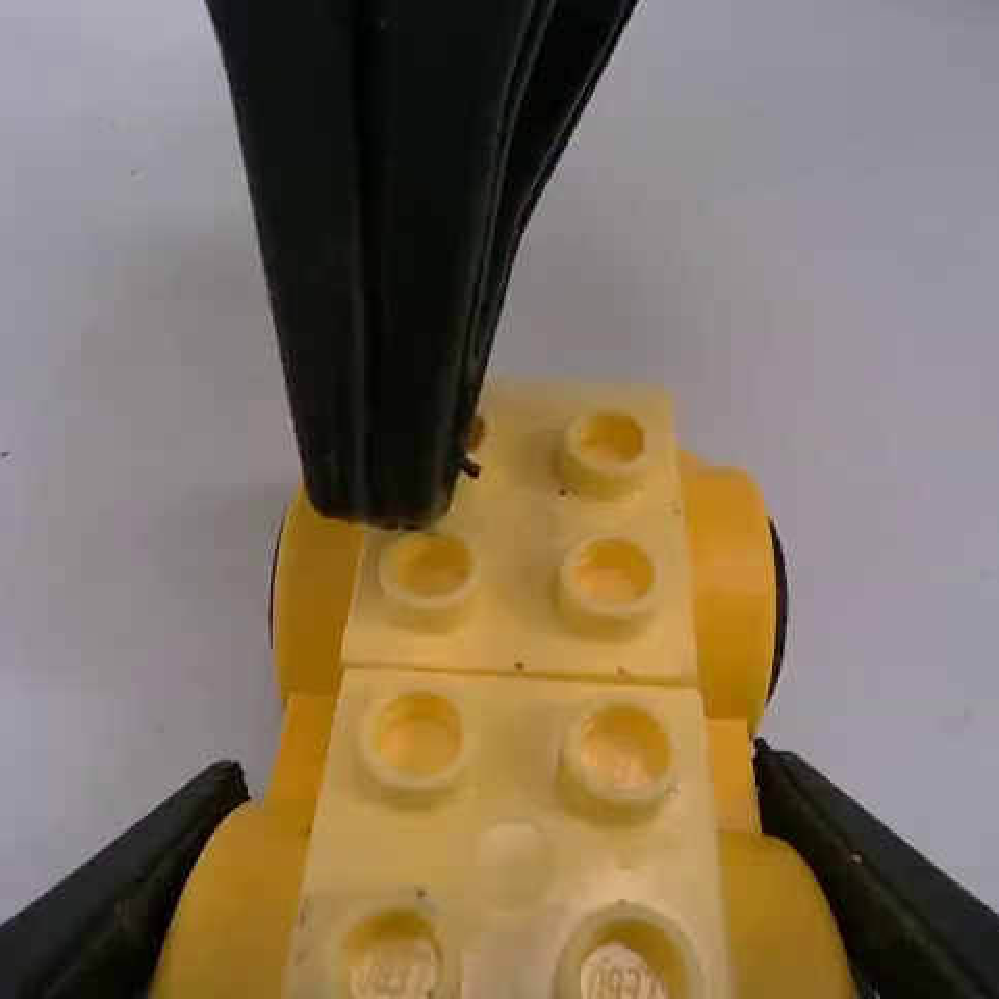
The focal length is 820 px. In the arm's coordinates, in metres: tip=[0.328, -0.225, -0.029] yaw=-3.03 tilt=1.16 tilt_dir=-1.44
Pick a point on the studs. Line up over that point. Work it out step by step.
Studs: pixel (606, 581)
Going straight down, the gripper lands at: (502, 802)
Error right in the picture ≈ 0.011 m
Error up in the picture ≈ 0.009 m
Picture right, in the arm's axes = (cos(yaw), sin(yaw)) = (cos(-3.03), sin(-3.03)) = (-0.994, -0.111)
Picture up, in the arm's axes = (-sin(yaw), cos(yaw)) = (0.111, -0.994)
Move = error right · picture right + error up · picture up = 0.011 · (-0.994, -0.111) + 0.009 · (0.111, -0.994) = (-0.010, -0.010) m
Target = tip + move = (0.328, -0.225) + (-0.010, -0.010) = (0.318, -0.235) m
Length of the move = √((-0.010)² + (-0.010)²) = 0.014 m
Lined up to begin with (within 0.02 m)? 0.014 < 0.02, so yes
